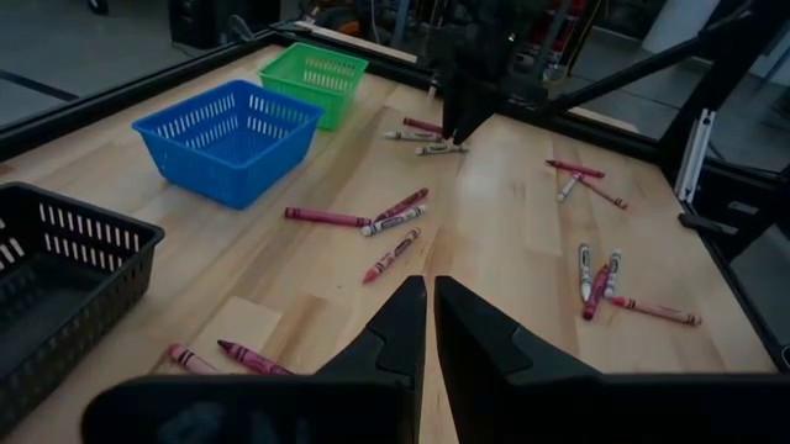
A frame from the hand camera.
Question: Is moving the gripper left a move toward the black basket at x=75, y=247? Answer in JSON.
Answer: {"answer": true}

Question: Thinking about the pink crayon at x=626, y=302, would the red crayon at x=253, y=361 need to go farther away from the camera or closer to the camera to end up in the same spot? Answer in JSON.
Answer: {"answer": "farther"}

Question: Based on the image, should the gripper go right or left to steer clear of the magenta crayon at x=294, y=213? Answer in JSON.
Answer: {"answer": "right"}

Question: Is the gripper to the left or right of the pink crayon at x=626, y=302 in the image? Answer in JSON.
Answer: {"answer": "left"}

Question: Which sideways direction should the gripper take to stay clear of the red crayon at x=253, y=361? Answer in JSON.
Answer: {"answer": "right"}

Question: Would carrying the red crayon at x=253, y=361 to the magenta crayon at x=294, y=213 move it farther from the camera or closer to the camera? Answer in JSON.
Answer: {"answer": "farther"}

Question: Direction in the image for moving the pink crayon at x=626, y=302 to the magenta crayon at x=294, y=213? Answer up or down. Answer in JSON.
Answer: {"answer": "up"}

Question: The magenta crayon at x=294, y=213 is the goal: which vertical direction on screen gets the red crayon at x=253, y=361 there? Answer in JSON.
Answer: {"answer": "up"}

